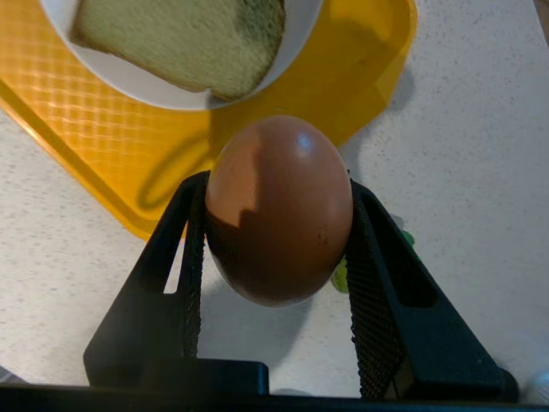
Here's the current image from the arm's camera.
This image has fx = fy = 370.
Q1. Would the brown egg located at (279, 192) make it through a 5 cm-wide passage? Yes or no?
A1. Yes.

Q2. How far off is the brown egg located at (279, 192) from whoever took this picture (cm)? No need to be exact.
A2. The depth is 9 cm.

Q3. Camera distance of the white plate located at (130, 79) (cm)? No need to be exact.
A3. It's 28 cm away.

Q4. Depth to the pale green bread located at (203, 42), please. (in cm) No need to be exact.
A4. Roughly 26 cm.

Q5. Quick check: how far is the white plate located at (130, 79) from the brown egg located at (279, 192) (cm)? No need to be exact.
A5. Around 23 cm.

